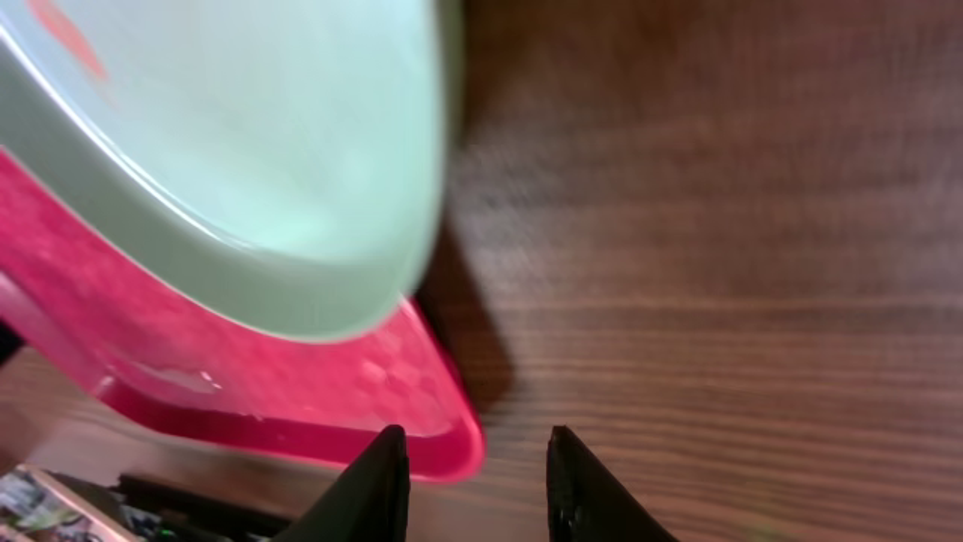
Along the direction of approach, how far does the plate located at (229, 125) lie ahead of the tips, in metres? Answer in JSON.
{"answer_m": 0.072}
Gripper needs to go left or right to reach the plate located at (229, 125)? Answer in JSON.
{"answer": "left"}
